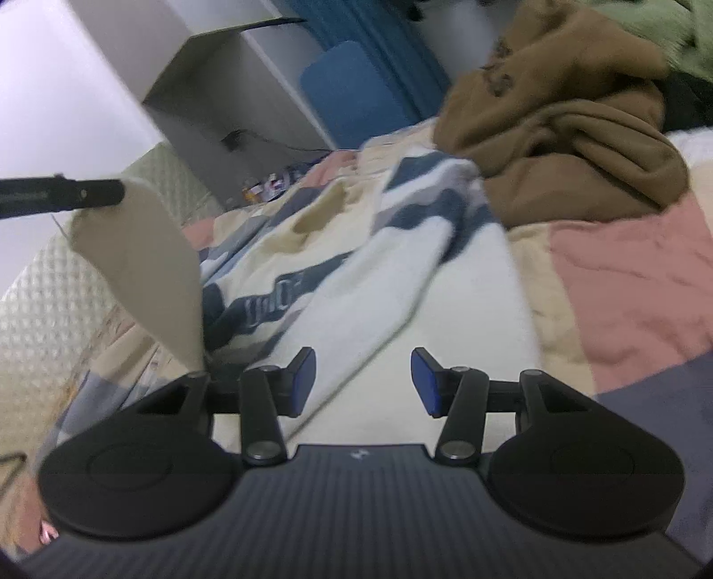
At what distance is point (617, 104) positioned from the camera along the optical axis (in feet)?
0.889

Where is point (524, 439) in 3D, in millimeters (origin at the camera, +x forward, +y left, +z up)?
(54, -33, -33)

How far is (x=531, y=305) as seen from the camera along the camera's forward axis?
260 mm

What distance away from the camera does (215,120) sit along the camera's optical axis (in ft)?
5.043

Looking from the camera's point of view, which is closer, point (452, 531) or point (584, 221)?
point (452, 531)

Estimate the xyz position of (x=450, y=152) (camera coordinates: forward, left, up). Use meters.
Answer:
(0.491, -0.145, 0.200)

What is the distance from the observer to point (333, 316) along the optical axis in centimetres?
35.5

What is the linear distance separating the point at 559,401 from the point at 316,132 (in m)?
1.665

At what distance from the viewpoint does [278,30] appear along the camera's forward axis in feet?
4.689

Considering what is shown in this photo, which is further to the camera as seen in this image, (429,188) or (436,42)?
(436,42)

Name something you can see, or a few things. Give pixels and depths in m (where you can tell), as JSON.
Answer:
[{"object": "patchwork bedspread", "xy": [624, 276], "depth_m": 0.217}, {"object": "lifted sleeve", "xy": [138, 267]}, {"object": "quilted headboard", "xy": [40, 303]}, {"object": "crumpled brown hoodie", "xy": [571, 134], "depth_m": 0.313}, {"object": "cream sweater", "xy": [357, 290], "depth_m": 0.367}]

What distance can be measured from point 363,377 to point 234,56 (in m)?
1.672

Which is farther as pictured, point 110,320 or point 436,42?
point 436,42

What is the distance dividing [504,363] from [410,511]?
0.651ft

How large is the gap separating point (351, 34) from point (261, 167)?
3.765ft

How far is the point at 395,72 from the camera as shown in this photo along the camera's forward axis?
1.857 metres

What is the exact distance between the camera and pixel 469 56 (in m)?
1.791

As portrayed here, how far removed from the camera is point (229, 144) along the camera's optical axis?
1.581 metres
